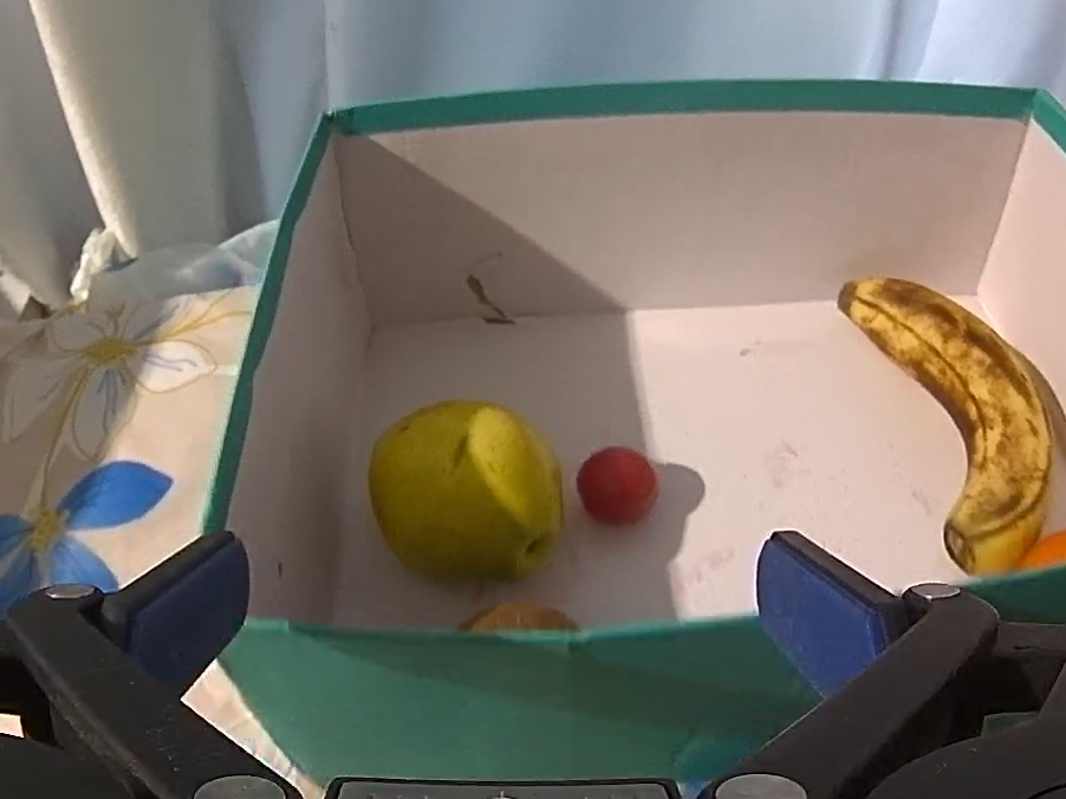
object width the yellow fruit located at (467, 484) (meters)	0.059
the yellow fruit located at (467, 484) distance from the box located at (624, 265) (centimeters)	14.4
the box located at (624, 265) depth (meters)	0.362
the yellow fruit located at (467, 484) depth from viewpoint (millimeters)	252
